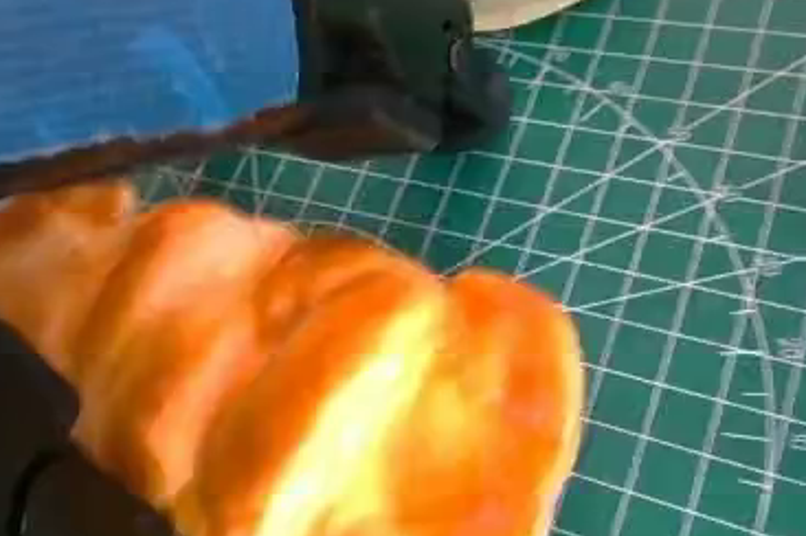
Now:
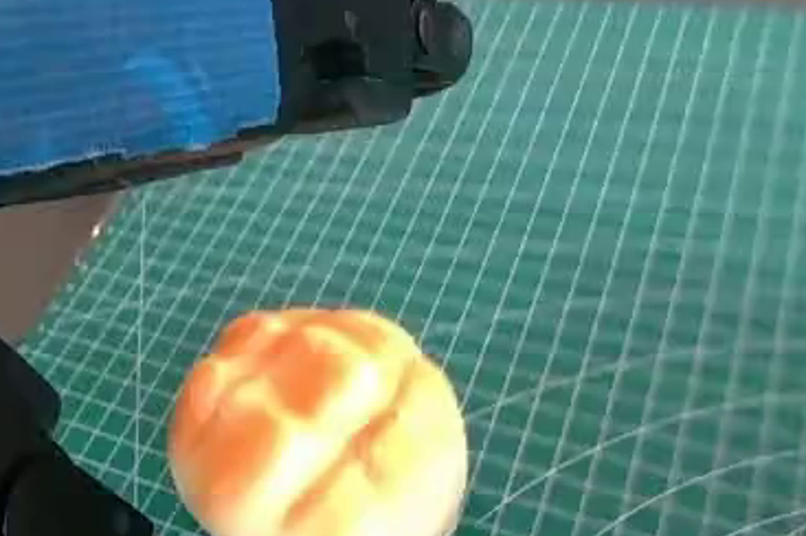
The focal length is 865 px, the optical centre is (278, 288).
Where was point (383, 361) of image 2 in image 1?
out of view
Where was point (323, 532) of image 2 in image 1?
out of view
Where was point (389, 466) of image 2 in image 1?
out of view
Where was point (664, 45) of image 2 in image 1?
out of view
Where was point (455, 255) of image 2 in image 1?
out of view
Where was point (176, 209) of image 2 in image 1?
out of view
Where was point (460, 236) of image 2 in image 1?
out of view
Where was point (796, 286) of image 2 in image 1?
out of view
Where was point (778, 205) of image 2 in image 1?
out of view
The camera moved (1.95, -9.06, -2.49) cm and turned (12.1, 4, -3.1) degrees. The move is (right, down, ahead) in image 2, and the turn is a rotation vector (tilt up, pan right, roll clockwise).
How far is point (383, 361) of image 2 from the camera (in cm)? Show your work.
Same point in image 1: out of view, so can't triangulate
Estimated depth ≈ 21.7 cm
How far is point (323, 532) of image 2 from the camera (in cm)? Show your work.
Same point in image 1: out of view, so can't triangulate
Estimated depth ≈ 20.0 cm
